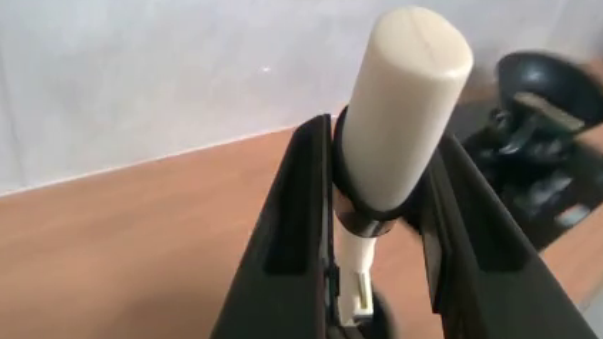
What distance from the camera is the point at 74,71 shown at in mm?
682

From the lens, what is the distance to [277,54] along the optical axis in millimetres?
892

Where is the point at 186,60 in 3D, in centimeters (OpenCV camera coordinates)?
(-19.1, -18.2, 78.0)

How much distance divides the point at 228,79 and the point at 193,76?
0.241ft

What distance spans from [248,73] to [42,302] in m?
0.502

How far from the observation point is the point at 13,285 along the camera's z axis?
22.77 inches

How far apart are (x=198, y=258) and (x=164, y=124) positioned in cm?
28.1

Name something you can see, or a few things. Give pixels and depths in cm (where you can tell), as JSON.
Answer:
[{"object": "wooden table", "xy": [83, 264], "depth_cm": 62.2}, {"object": "knife", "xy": [405, 86]}]

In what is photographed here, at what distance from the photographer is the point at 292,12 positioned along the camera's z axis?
84.9cm

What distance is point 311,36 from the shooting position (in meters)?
0.917

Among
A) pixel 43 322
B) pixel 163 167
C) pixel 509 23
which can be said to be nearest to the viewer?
pixel 43 322

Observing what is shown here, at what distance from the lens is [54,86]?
26.69 inches

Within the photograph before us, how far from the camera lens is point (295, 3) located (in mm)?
842

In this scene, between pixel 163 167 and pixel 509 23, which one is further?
pixel 509 23

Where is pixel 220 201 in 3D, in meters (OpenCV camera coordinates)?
(-0.133, 0.052, 0.775)

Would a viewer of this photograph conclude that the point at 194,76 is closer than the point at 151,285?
No

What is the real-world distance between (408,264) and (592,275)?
0.380 meters

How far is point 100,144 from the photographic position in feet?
2.557
